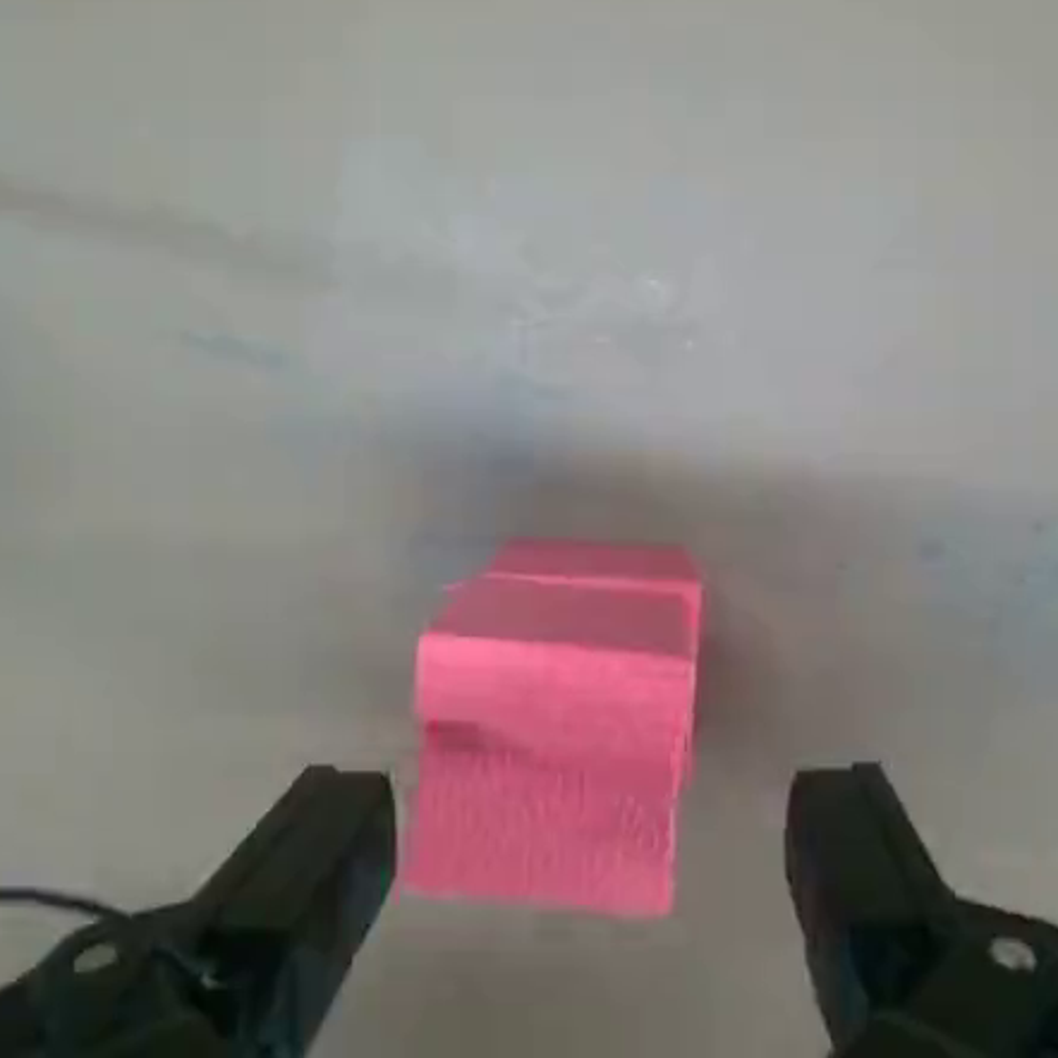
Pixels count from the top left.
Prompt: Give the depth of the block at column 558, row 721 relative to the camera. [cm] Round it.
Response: ~20 cm

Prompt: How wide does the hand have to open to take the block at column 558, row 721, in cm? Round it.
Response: ~6 cm

